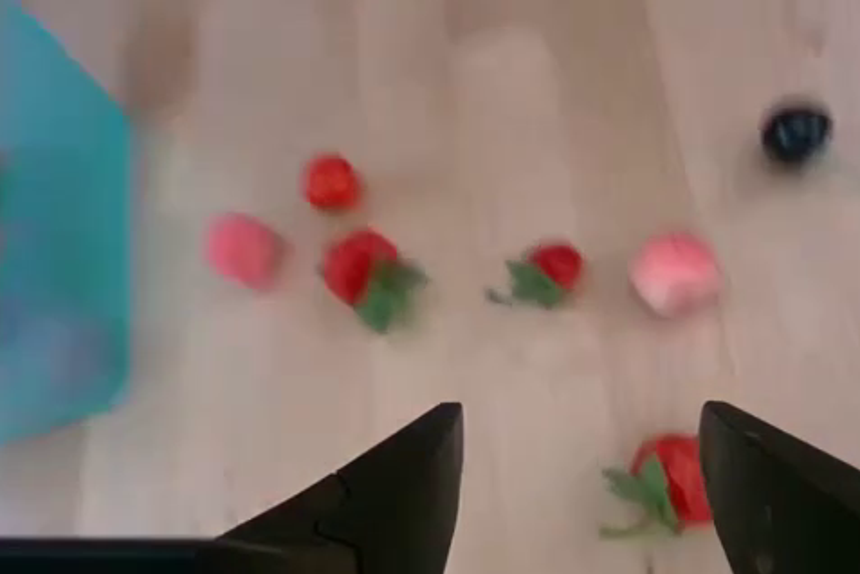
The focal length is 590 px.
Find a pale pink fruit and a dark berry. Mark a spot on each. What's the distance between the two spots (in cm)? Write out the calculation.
Pale pink fruit: at (675, 273), depth ≈ 20.2 cm
Dark berry: at (797, 132), depth ≈ 21.8 cm
Gap in the image plane ≈ 7.5 cm
Depth gap = 21.8 - 20.2 = 1.6 cm
Distance = √(gap in the image plane² + depth gap²) = √(7.5² + 1.6²) = 7.7 cm
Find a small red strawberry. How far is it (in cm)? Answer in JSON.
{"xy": [548, 269], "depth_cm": 21.9}
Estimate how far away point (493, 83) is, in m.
0.27
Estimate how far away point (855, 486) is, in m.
0.07
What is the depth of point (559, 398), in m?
0.22
